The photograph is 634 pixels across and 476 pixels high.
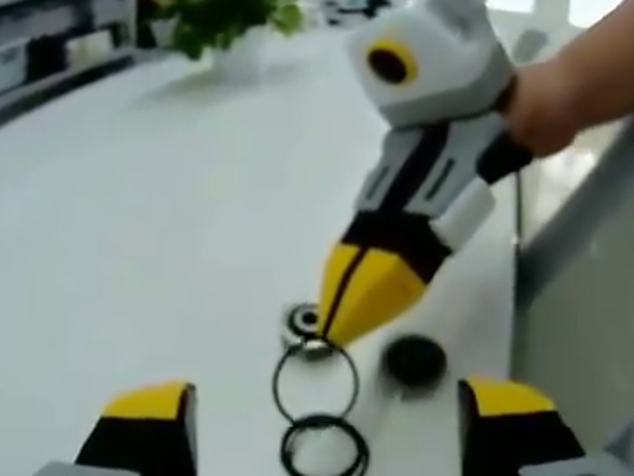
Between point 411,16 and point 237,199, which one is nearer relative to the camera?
point 411,16

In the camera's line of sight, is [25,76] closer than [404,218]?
No

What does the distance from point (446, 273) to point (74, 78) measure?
2781 mm

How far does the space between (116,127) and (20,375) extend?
53.6 centimetres

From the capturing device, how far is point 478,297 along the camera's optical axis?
0.273 m

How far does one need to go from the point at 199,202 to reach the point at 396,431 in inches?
11.92

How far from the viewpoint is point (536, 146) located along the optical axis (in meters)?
0.196

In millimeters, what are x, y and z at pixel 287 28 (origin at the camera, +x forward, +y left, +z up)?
(761, 70, 478)

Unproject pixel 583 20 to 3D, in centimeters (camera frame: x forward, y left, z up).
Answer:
(335.9, -354.5, 280.2)

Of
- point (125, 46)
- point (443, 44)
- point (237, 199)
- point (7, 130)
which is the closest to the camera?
point (443, 44)

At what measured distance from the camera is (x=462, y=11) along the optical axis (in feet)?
0.482

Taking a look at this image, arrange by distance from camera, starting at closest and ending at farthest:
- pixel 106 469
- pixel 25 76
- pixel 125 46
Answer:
pixel 106 469 < pixel 25 76 < pixel 125 46

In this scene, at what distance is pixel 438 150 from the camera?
195 millimetres

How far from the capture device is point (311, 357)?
0.782 ft

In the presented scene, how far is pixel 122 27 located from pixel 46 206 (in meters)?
2.612

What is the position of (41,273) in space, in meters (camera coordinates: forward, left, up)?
(0.298, 0.274, -0.040)

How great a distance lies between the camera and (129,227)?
35.7 centimetres

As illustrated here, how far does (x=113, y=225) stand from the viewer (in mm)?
360

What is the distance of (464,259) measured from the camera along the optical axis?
31.0 cm

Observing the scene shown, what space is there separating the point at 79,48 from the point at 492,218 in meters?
2.514

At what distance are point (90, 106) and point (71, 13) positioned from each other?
6.772 ft

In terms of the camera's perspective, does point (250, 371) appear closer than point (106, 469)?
No

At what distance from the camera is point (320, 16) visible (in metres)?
2.000
